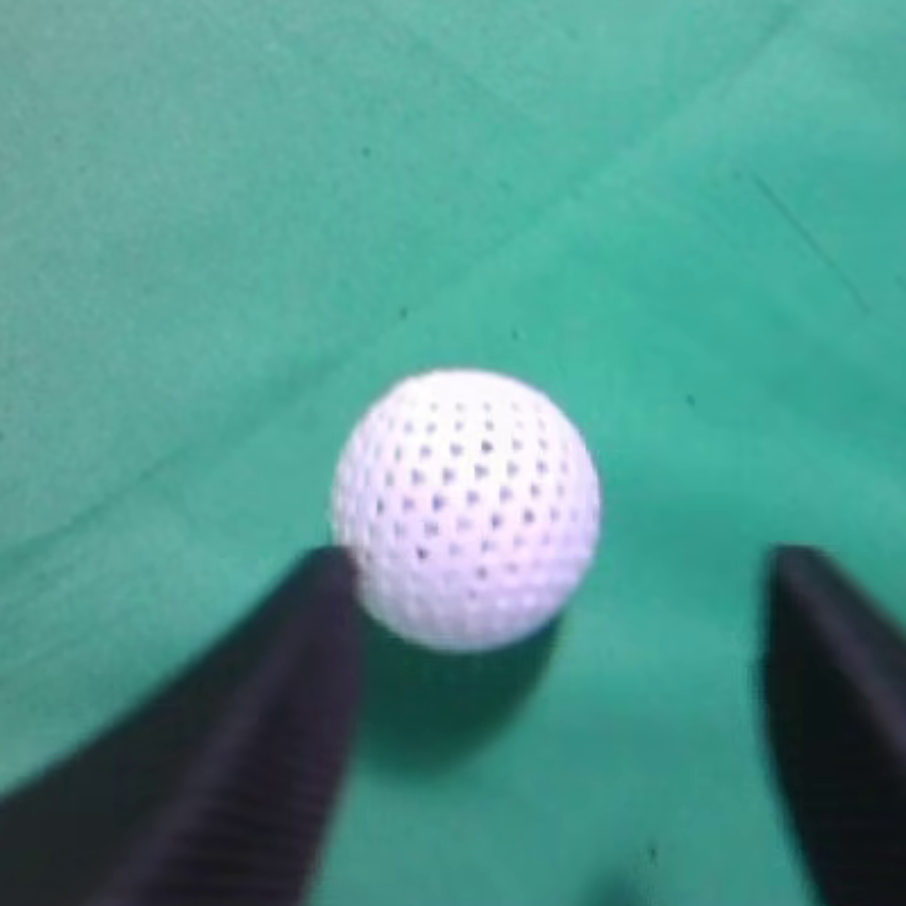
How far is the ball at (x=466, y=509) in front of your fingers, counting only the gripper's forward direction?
3.4 cm
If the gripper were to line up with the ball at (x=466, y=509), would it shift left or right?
left
